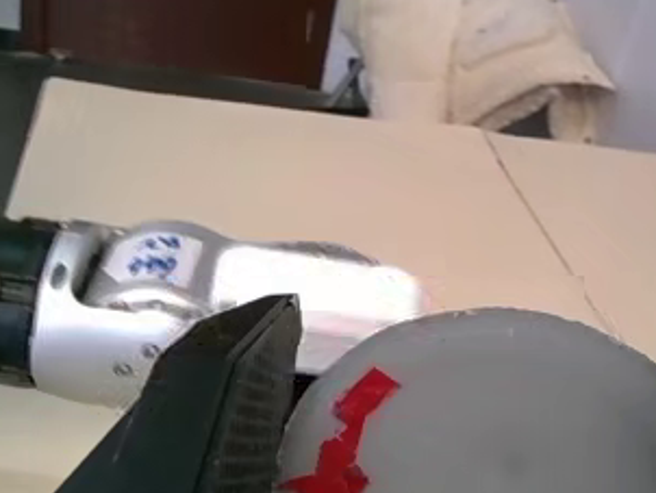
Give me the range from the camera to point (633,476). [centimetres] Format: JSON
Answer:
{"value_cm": 8.1}
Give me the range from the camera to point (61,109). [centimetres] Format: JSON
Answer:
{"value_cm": 72.7}
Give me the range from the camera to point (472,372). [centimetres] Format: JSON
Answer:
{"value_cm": 9.1}
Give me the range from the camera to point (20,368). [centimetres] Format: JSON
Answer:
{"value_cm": 27.7}
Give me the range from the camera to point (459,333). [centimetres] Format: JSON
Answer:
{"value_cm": 9.6}
